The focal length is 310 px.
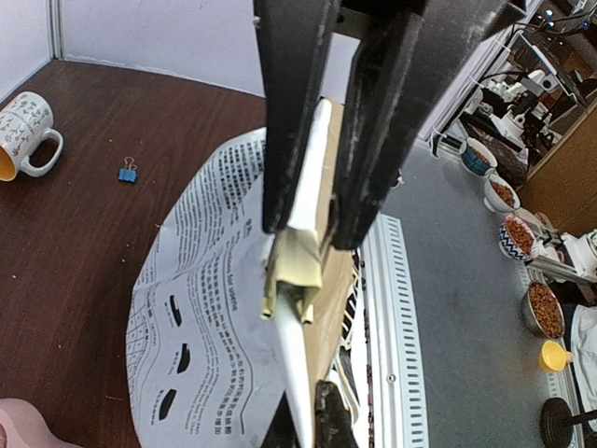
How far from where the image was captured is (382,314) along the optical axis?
41.7 centimetres

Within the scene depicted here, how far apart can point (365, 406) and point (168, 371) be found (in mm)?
276

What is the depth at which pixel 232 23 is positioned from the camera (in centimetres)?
54.9

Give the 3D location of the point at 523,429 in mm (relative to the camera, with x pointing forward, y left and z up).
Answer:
(366, -360, -325)

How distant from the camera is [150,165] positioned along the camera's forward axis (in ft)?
1.415

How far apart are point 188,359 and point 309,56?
5.38 inches

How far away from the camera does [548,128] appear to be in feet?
9.641

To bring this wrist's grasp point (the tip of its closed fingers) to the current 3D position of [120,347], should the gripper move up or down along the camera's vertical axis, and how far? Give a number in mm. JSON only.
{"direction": "down", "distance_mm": 68}

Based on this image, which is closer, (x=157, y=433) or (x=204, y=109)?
(x=157, y=433)

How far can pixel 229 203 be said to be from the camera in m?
0.177

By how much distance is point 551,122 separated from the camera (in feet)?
9.083

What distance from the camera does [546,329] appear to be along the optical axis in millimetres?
465

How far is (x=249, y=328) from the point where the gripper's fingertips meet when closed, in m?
0.039

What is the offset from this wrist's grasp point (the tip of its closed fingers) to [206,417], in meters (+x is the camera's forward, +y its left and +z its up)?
(0.015, 0.041, -0.021)

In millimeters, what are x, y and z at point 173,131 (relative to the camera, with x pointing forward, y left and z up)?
(489, 230, 177)

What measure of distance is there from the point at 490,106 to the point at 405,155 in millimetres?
1417

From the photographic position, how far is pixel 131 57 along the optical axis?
0.584 metres

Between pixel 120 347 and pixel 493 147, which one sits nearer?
pixel 120 347

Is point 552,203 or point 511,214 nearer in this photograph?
point 511,214

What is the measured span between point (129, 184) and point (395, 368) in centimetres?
44.5

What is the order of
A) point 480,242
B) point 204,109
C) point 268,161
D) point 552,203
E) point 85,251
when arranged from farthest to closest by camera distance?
point 552,203 → point 480,242 → point 204,109 → point 85,251 → point 268,161

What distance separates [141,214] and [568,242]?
1.079 m

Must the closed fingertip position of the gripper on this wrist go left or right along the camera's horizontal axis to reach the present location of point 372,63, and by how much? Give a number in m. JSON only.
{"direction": "right", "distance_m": 0.019}

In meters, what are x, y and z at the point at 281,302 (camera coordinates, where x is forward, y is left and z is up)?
(0.082, 0.007, -0.018)

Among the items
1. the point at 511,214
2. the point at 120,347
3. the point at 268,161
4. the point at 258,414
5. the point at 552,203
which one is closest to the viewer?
the point at 268,161

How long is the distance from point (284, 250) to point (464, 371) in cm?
44.8

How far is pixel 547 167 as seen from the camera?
2329 mm
